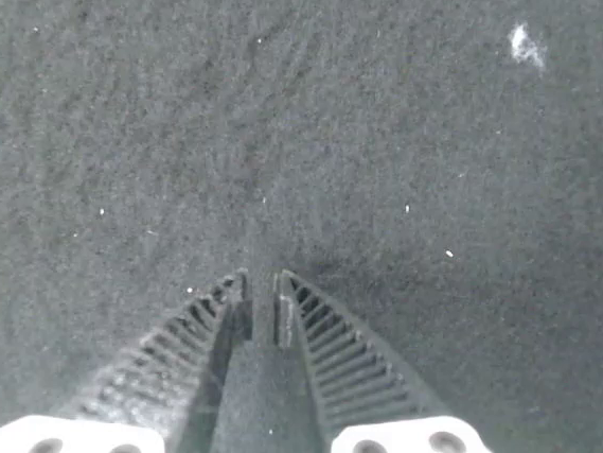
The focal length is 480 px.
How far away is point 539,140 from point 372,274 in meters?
0.058

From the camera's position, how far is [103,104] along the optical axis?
0.143m

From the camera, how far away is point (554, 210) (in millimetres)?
132

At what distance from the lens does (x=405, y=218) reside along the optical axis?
0.135 meters

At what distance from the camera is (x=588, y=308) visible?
13.1 cm

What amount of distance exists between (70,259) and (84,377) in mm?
35

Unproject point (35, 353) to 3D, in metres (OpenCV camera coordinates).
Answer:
(-0.080, 0.038, 0.143)

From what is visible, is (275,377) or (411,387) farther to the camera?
(275,377)

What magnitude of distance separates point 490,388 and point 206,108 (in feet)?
0.359

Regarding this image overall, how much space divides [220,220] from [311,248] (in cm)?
2.7

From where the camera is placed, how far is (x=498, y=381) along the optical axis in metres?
0.130

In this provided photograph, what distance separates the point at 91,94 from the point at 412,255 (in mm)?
106

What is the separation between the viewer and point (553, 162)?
0.132m

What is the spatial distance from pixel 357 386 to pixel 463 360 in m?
0.051

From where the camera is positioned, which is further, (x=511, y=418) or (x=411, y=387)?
(x=511, y=418)

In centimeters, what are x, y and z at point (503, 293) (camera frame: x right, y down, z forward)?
(5.4, 1.8, 13.3)

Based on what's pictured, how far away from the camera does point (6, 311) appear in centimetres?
14.4

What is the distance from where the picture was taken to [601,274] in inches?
5.14

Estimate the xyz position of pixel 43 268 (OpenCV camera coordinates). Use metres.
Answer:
(-0.077, 0.013, 0.143)

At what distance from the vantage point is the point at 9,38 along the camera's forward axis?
146mm
